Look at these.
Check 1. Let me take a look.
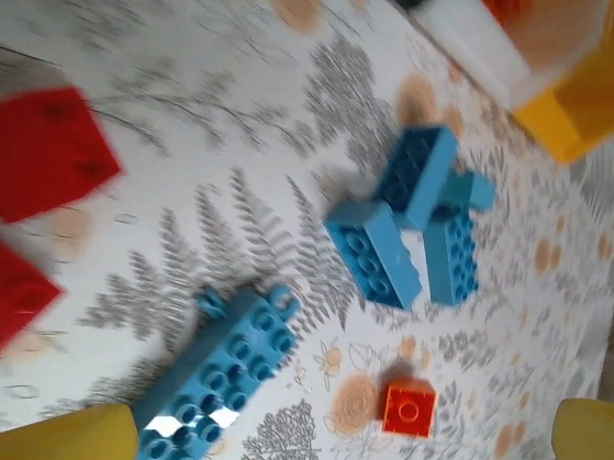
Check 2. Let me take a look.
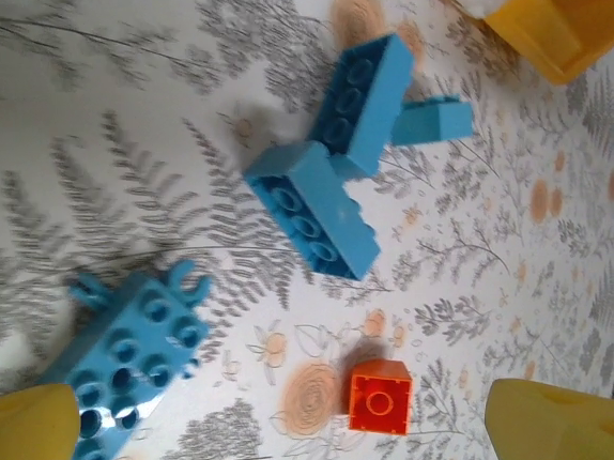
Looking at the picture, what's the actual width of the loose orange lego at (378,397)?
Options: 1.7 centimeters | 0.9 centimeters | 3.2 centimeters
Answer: 3.2 centimeters
